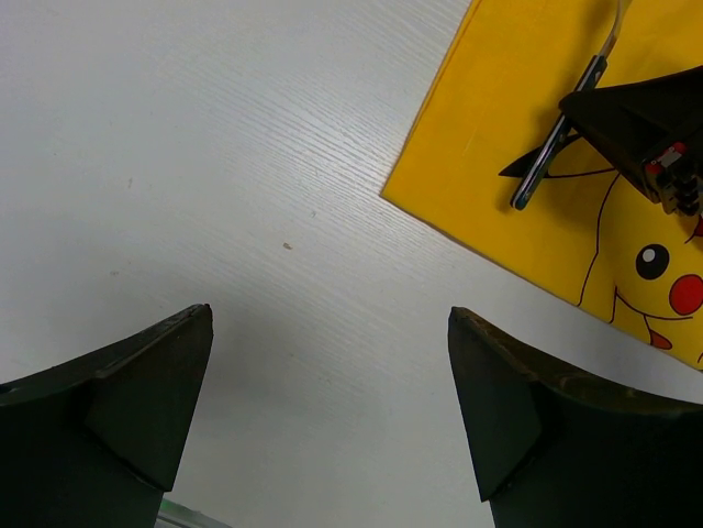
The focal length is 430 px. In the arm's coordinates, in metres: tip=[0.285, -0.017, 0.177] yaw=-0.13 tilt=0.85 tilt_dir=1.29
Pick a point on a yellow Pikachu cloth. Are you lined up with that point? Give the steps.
Yellow Pikachu cloth: pixel (589, 239)
Going straight down, the gripper lands at: (298, 280)
Error right in the picture ≈ 0.227 m
Error up in the picture ≈ 0.032 m
Picture right, in the arm's axes = (cos(yaw), sin(yaw)) = (cos(-0.13), sin(-0.13)) = (0.992, -0.130)
Picture up, in the arm's axes = (-sin(yaw), cos(yaw)) = (0.130, 0.992)
Move = error right × picture right + error up × picture up = 0.227 × (0.992, -0.130) + 0.032 × (0.130, 0.992) = (0.229, 0.002) m
Goal = tip + move = (0.285, -0.017) + (0.229, 0.002) = (0.514, -0.015) m
Distance to move = √(0.229² + 0.002²) = 0.229 m
Lined up (within 0.02 m)? 0.229 ≥ 0.02, so no
